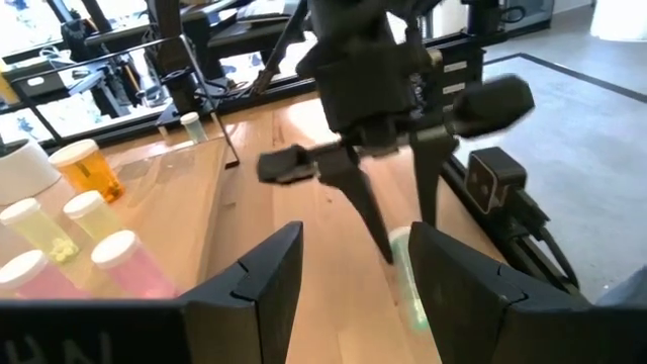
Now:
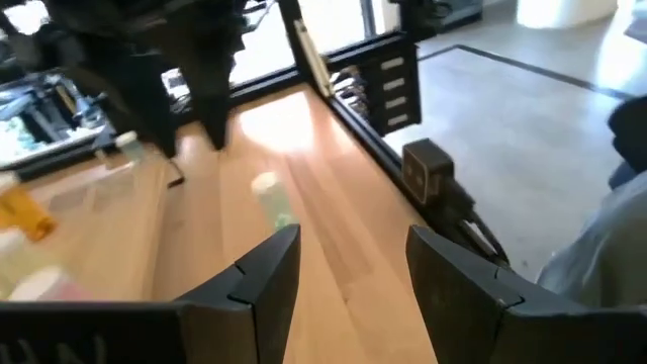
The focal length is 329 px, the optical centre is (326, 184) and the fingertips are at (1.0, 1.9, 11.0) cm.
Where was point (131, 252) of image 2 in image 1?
[190, 226]
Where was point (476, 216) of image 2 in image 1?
[547, 234]
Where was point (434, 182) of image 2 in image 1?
[501, 192]
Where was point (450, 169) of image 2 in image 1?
[521, 180]
